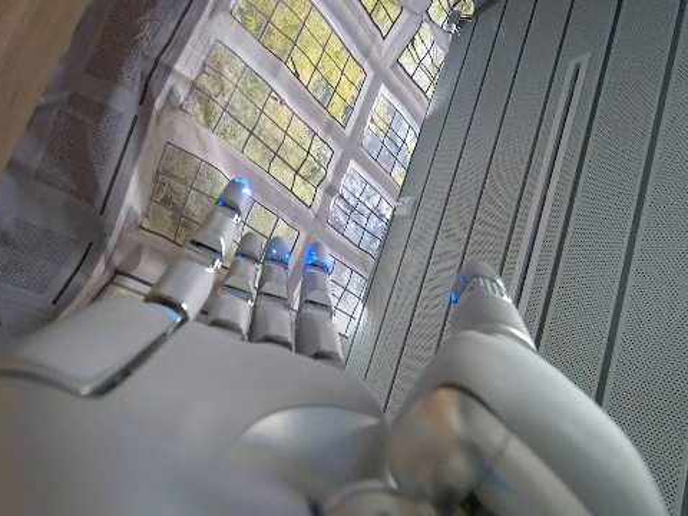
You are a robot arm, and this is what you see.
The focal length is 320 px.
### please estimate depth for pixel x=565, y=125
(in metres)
Its depth is about 1.52 metres.

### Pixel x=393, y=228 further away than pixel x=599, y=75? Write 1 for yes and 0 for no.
1

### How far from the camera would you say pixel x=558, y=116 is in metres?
1.56 metres from the camera.

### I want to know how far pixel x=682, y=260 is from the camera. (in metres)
Looks like 1.09 metres.

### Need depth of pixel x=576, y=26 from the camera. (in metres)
Maybe 1.68 metres.

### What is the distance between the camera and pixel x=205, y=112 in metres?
0.61 metres.

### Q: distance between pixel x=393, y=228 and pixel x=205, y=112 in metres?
It comes to 1.60 metres.

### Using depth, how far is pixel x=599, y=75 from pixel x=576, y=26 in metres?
Estimated: 0.35 metres.

